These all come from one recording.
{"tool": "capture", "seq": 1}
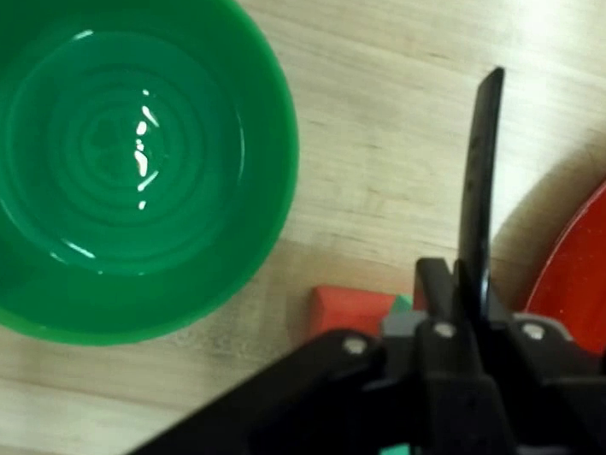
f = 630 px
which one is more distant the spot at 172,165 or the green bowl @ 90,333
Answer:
The spot at 172,165.
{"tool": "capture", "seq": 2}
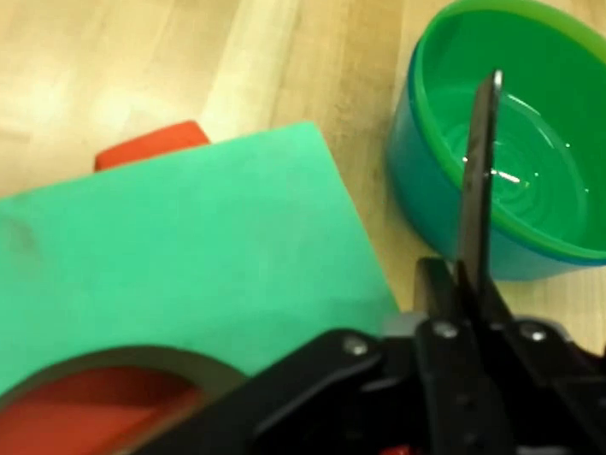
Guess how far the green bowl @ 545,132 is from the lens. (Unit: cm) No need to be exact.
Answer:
Approx. 29 centimetres.
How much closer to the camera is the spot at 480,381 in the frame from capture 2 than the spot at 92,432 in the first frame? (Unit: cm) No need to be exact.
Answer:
16 centimetres.
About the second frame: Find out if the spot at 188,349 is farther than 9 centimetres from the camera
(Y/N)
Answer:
Y.
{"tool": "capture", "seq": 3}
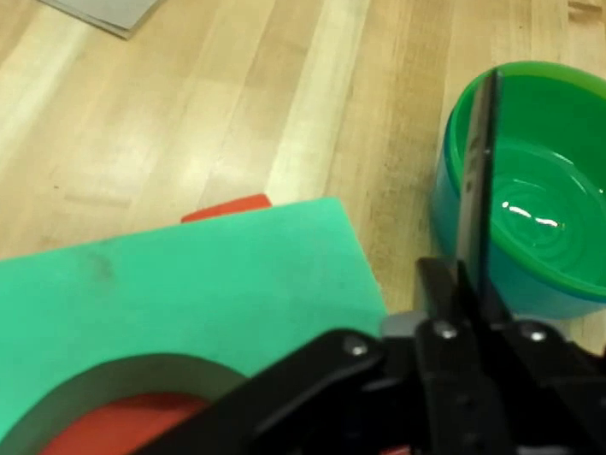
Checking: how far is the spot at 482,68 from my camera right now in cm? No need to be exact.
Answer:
Approx. 38 centimetres.
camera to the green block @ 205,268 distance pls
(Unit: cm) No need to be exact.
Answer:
Approx. 19 centimetres.
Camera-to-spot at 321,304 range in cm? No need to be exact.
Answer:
Approx. 19 centimetres.
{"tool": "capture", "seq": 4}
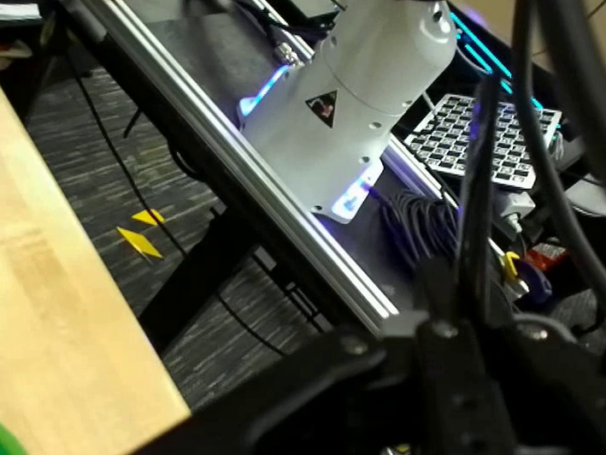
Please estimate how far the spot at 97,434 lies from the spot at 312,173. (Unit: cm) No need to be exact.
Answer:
Approx. 40 centimetres.
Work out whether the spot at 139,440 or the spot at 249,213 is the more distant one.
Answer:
The spot at 249,213.
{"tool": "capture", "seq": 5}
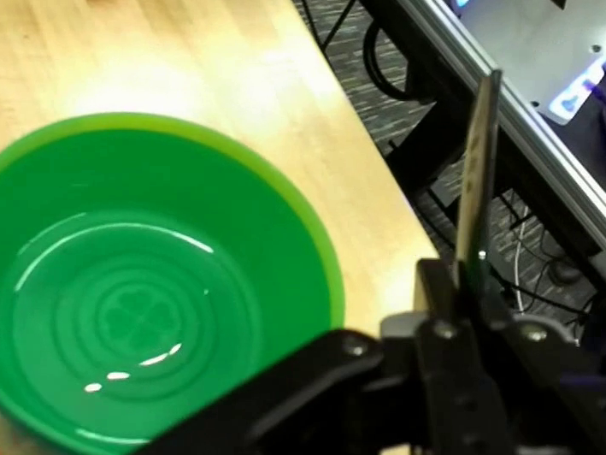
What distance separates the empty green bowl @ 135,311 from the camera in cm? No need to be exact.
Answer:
Approx. 23 centimetres.
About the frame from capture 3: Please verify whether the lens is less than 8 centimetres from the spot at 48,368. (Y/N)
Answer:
N.
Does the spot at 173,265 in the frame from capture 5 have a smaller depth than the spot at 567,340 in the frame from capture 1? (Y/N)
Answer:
N.
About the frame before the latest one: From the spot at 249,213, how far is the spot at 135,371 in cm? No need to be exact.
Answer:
Approx. 34 centimetres.
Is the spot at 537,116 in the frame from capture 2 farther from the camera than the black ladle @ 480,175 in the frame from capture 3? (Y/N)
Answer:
Y.
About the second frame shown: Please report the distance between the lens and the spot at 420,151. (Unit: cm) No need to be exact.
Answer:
Approx. 23 centimetres.
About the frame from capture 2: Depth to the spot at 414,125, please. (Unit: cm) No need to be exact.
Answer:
Approx. 23 centimetres.
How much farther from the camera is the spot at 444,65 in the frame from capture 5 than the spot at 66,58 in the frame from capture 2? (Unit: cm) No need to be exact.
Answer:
37 centimetres.
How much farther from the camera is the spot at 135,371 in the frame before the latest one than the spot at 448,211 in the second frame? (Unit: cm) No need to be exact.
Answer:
12 centimetres.
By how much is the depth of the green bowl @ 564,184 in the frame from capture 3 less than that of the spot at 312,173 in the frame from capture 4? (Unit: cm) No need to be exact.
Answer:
35 centimetres.
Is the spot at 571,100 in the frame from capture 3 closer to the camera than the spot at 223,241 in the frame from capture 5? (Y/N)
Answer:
N.
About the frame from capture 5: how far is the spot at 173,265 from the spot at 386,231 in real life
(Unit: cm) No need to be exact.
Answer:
Approx. 12 centimetres.
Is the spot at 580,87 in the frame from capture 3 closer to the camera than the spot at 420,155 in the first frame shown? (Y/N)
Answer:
N.
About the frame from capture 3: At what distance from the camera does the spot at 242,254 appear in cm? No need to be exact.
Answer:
Approx. 19 centimetres.
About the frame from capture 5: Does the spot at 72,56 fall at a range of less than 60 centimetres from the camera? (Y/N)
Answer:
Y.
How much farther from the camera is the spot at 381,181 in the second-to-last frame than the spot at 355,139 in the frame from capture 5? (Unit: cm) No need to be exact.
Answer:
47 centimetres.
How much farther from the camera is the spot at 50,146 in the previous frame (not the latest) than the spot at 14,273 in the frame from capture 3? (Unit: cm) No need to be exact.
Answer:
175 centimetres.
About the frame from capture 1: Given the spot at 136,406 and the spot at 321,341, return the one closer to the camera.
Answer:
The spot at 321,341.
